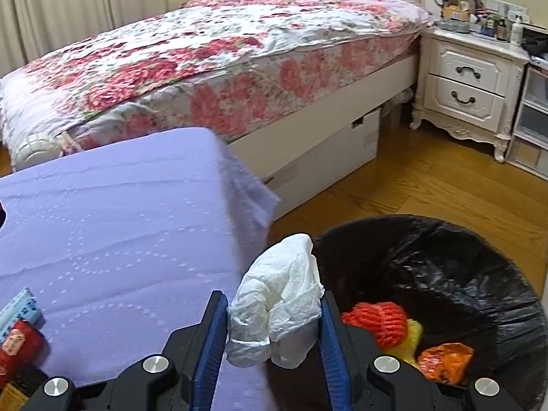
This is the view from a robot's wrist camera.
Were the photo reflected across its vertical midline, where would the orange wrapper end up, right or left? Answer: left
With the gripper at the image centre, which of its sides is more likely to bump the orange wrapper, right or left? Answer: right
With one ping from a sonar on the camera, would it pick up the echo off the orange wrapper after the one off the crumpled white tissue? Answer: yes
